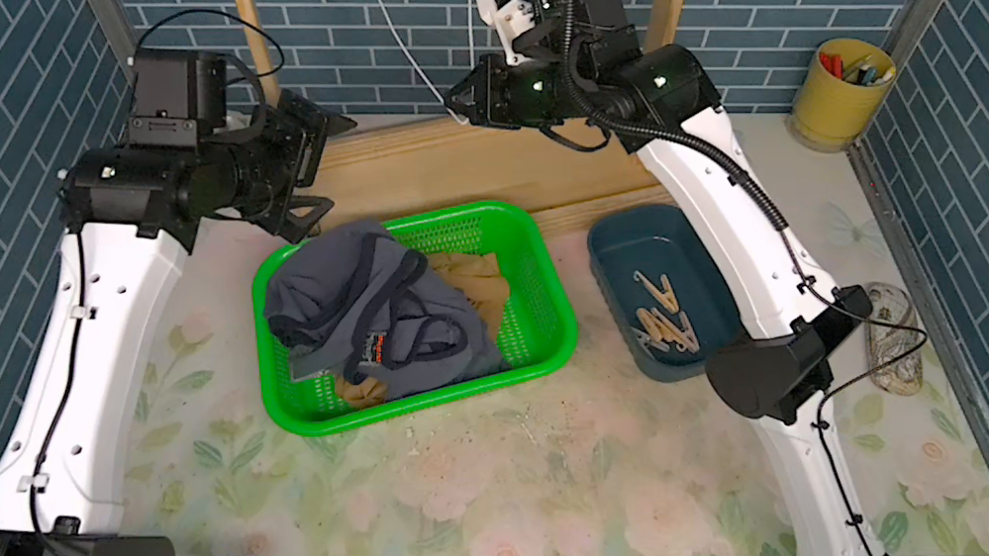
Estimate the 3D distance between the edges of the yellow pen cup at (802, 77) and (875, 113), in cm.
12.1
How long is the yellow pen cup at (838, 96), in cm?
18.5
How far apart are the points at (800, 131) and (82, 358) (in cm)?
109.2
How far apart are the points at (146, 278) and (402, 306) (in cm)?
43.2
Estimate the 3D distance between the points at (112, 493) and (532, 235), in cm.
63.1
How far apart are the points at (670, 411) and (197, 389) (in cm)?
60.2
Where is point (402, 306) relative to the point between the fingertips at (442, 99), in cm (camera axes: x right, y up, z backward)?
-5.3, -23.4, -9.6
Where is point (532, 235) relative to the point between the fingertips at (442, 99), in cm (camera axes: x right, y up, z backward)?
10.9, -15.9, -20.9
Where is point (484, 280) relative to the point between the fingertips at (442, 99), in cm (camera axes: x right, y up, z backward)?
4.5, -21.9, -21.7
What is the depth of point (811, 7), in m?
1.097
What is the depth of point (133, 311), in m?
0.449
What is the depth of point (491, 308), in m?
0.996
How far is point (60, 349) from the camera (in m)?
0.428
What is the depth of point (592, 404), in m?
0.923
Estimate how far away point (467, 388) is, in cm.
83.6
